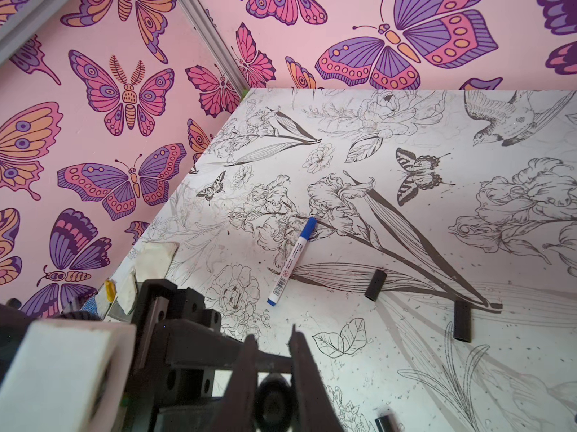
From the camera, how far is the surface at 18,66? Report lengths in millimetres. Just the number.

416

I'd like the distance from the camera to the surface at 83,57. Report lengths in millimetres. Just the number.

475

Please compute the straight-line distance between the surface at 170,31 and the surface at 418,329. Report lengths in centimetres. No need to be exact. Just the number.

75

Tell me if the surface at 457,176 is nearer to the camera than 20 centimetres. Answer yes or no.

No.

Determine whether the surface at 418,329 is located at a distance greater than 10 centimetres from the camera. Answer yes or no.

Yes.

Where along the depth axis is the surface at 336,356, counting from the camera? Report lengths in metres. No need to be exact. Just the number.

0.29

